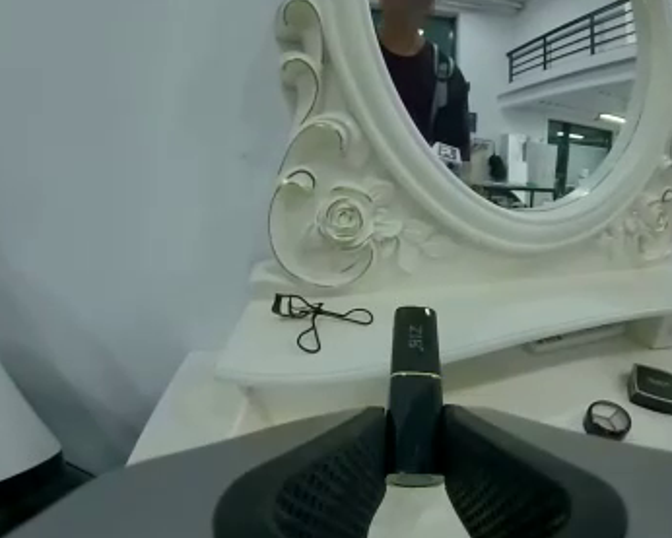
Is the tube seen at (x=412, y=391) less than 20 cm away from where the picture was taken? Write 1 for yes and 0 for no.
1

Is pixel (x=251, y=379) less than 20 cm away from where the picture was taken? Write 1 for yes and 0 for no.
0

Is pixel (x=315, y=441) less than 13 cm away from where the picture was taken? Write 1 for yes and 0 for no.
1

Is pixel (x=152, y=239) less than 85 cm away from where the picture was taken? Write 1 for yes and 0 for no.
1

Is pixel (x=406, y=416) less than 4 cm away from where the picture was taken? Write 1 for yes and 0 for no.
0

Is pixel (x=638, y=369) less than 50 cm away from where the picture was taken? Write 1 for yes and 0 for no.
1

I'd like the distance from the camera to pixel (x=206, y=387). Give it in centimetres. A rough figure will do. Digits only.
36

